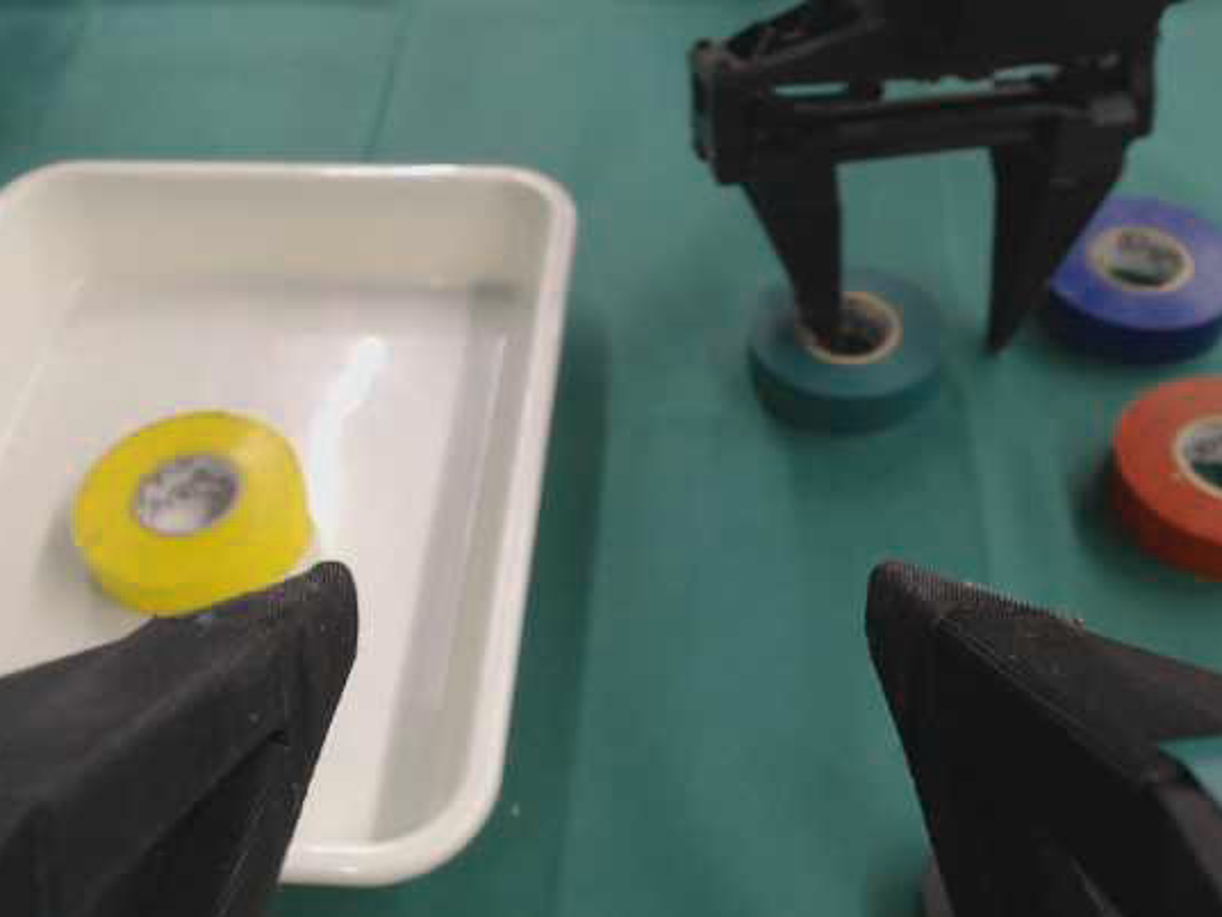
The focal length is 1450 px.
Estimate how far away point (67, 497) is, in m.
0.51
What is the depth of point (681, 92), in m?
0.65
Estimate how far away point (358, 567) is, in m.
0.49
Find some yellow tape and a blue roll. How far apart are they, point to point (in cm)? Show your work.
Yellow tape: at (190, 517), depth ~ 47.7 cm
Blue roll: at (1145, 290), depth ~ 53.2 cm
Difference across the image ~ 34.6 cm
Depth difference = 53.2 - 47.7 = 5.5 cm
Straight-line distance = sqrt(difference across the image**2 + depth difference**2) = sqrt(34.6**2 + 5.5**2) = 35.0 cm
